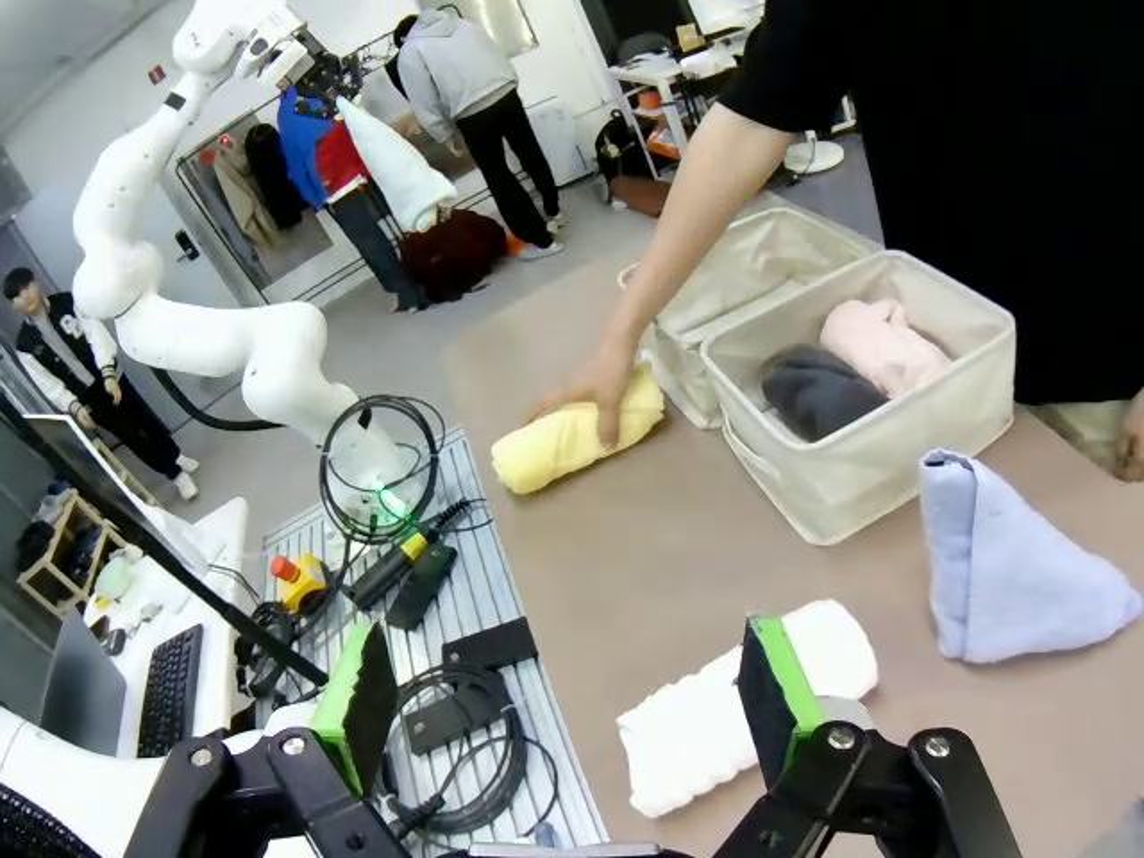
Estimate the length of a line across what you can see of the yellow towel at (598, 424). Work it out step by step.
Physical span ≈ 22.0 cm
Endpoints: (499, 477), (660, 392)
Apparent span = √((660 - 499)² + (477 - 392)²) = 182 px
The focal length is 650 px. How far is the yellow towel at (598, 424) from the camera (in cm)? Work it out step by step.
Distance = focal length · physical span / apparent span = 650 · 22.0 / 182 = 78.6 cm
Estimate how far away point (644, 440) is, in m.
0.814
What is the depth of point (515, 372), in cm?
104.2
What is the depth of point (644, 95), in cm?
325.9
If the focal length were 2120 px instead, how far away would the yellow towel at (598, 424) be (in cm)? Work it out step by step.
Distance = focal length · physical span / apparent span = 2120 · 22.0 / 182 = 256.3 cm
